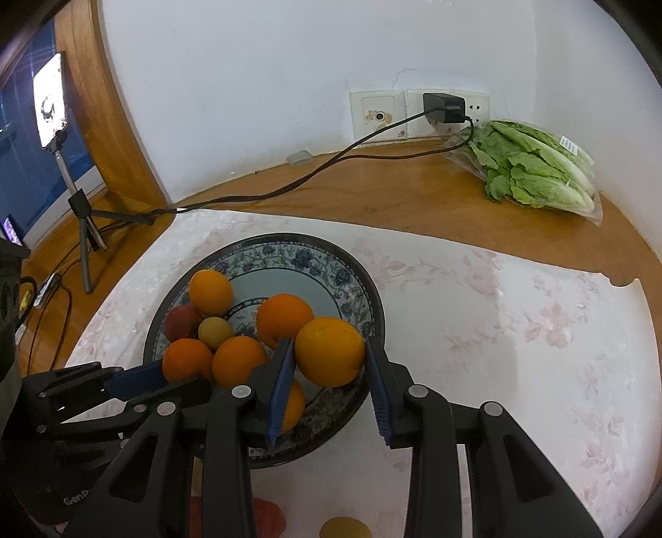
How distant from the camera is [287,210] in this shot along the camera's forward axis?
0.277 m

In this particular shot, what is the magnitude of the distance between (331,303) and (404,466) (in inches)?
4.51

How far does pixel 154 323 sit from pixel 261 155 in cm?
29.9

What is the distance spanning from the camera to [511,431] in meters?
0.052

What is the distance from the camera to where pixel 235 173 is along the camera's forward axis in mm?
367

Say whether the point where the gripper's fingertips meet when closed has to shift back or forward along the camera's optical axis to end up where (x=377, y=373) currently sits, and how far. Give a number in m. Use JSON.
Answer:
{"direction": "back", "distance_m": 0.039}

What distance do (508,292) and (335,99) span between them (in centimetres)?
34.1

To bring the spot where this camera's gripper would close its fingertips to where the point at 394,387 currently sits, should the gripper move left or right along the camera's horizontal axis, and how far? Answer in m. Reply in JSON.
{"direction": "right", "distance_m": 0.020}

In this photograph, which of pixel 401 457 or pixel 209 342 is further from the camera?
pixel 209 342

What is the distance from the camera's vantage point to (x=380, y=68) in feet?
0.917

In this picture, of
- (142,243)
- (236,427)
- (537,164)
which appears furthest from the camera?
(142,243)

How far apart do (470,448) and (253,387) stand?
0.077 meters

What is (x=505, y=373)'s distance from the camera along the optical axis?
0.123 m

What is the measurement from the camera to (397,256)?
200 millimetres

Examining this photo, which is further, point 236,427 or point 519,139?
point 519,139

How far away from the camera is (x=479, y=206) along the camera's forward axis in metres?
0.238

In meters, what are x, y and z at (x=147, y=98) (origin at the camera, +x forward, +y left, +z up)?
(0.229, 0.271, 0.265)

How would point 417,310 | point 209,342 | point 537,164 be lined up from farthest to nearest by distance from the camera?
point 537,164, point 417,310, point 209,342

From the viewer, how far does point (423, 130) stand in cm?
35.7

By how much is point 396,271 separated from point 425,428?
140mm

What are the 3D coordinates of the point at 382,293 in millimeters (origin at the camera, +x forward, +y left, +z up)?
(179, -36, -11)

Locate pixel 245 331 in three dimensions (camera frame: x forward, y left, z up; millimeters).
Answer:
(170, 61, -37)

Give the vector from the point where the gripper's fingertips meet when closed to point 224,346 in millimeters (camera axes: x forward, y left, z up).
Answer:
(2, 62, -2)

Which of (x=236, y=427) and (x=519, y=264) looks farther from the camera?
(x=519, y=264)

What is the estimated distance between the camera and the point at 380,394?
8.2 cm

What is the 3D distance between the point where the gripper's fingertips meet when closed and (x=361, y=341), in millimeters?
22

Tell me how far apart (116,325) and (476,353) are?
32.4 centimetres
